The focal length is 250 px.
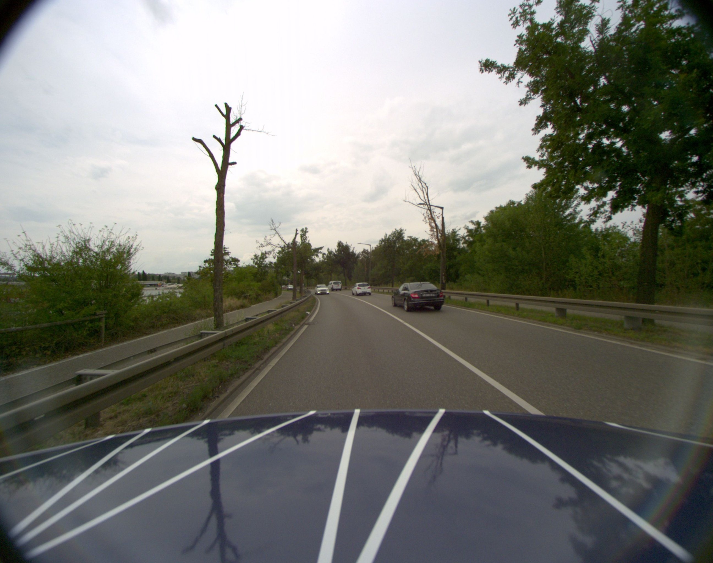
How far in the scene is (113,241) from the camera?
6.39 m

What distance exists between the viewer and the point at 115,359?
540 cm

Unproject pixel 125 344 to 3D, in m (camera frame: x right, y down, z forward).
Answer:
(-6.10, 1.57, 6.57)

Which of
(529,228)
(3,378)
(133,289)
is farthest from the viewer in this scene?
(529,228)

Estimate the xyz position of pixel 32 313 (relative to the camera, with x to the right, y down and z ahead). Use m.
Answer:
(-6.78, 0.61, 5.21)

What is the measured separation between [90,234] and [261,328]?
4.63 m

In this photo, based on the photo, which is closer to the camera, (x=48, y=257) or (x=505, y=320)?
(x=48, y=257)

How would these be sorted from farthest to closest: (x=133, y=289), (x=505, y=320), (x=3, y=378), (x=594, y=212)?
(x=505, y=320), (x=594, y=212), (x=133, y=289), (x=3, y=378)

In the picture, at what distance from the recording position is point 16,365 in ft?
14.4

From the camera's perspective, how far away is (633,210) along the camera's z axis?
260 inches

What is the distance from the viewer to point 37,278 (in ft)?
17.0

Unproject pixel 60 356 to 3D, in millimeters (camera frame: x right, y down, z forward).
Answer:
(-6019, 1462, 5063)

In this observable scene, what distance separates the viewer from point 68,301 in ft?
18.0

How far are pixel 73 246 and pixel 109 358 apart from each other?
2847 millimetres

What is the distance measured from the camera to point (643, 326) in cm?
549

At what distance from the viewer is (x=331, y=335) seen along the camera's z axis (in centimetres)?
812

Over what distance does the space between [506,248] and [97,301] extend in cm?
2355

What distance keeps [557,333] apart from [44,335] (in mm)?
11914

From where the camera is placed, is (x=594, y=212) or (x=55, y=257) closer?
(x=55, y=257)

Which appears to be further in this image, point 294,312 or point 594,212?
point 294,312

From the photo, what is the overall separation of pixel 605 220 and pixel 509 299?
11.9 m

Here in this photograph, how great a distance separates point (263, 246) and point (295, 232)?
8.23 ft

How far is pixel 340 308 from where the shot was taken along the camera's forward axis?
16.8m
